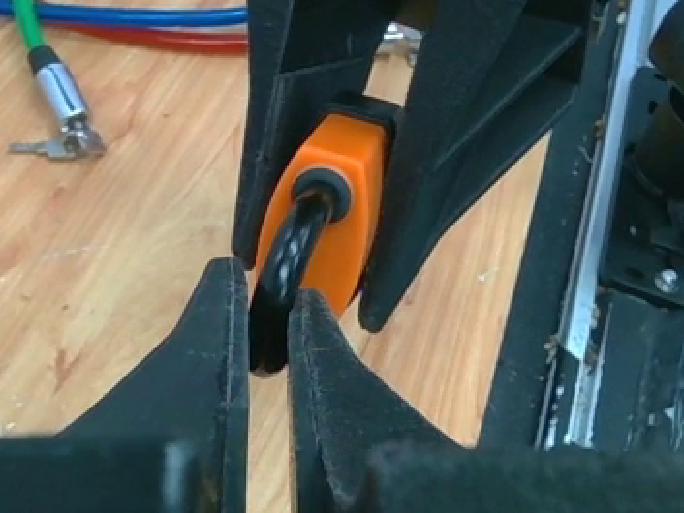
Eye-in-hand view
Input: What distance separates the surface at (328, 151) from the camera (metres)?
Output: Approximately 0.156 metres.
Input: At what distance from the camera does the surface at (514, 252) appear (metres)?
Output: I'd say 0.496 metres.
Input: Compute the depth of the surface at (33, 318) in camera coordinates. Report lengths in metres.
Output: 0.421 metres or so.
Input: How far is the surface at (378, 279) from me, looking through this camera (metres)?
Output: Its depth is about 0.177 metres.
